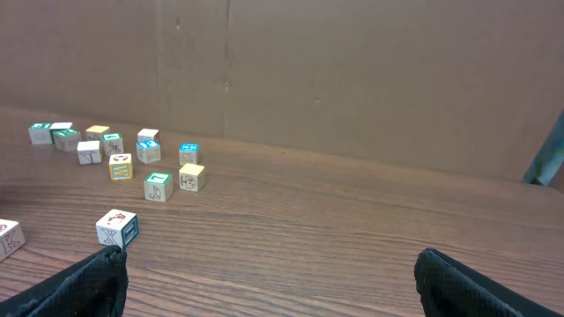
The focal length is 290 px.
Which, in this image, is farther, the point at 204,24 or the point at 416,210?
the point at 204,24

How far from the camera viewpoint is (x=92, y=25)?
574mm

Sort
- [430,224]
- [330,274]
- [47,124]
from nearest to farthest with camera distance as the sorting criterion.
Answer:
[330,274] → [430,224] → [47,124]

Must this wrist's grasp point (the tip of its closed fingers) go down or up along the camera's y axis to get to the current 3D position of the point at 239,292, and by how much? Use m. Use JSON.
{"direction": "down", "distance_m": 0.105}

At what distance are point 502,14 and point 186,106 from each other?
62.3cm

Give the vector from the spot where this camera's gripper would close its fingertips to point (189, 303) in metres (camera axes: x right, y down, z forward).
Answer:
(-0.087, 0.107, 0.181)

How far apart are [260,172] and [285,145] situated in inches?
5.25

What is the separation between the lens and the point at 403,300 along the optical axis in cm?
30.8

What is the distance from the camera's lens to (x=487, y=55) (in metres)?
0.52

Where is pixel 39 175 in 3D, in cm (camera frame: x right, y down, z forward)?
(-36.6, 2.8, 43.1)

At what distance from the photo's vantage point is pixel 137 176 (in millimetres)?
464

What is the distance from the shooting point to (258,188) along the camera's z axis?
0.47m

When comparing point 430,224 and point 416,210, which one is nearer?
point 430,224

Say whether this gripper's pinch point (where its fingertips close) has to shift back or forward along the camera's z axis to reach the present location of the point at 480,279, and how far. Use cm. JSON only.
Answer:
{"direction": "back", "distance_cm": 2.4}

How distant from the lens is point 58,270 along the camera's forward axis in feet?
0.95

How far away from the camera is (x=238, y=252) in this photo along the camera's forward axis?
0.34 metres

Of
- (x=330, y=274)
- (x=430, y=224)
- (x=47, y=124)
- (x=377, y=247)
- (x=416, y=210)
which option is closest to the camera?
(x=330, y=274)

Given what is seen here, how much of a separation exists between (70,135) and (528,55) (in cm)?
83.7

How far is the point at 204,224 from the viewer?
1.240 feet

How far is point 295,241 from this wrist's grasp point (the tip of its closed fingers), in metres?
0.29

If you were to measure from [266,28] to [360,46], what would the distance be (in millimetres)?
180

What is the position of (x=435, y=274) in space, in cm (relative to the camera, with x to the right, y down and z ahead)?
(4.6, 3.5, 8.4)

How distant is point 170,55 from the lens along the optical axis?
1.897ft

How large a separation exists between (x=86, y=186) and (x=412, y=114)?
59.7 cm

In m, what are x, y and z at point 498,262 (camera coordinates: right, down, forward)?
(0.295, 0.142, 0.381)

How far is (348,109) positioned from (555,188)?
488 mm

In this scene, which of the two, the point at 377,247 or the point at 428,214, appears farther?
the point at 428,214
